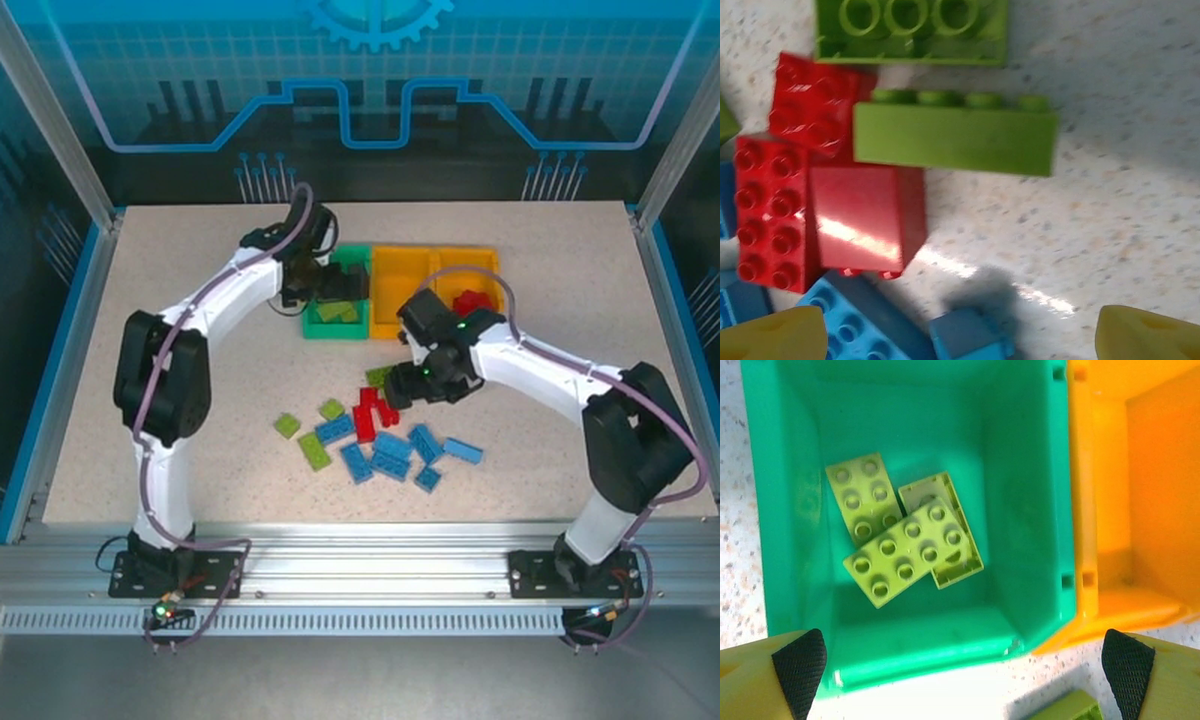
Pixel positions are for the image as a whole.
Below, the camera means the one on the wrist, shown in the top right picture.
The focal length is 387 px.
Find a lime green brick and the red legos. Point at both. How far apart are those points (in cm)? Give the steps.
Lime green brick: pixel (954, 137), depth ≈ 11.9 cm
Red legos: pixel (867, 217), depth ≈ 13.3 cm
Gap across the image ≈ 4.0 cm
Depth gap = 13.3 − 11.9 = 1.4 cm
Total distance = √(gap across the image² + depth gap²) = √(4.0² + 1.4²) = 4.2 cm
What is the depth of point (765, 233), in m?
0.158
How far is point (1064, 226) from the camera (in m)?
0.150
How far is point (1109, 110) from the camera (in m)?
0.137
